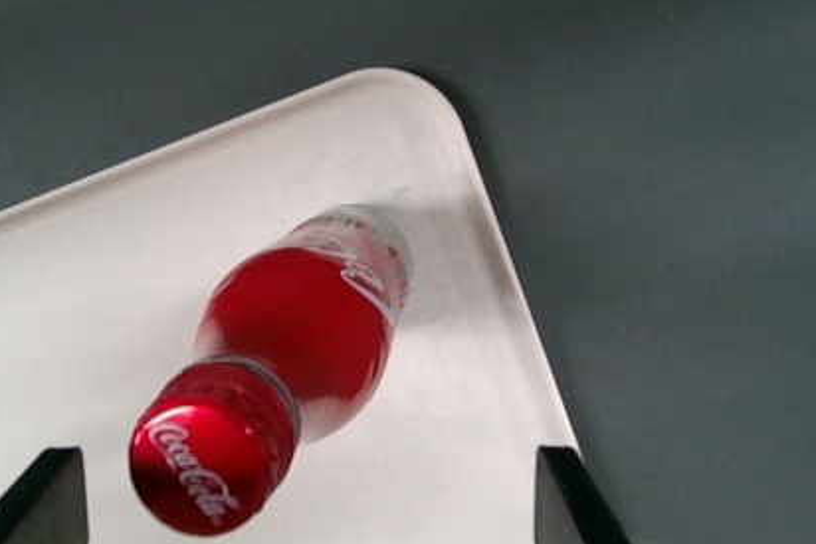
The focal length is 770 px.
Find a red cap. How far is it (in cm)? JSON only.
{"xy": [214, 442], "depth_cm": 14.1}
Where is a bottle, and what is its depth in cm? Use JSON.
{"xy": [294, 337], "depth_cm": 18.4}
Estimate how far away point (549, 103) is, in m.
0.297
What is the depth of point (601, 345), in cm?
30.4
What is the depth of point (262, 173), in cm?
31.2
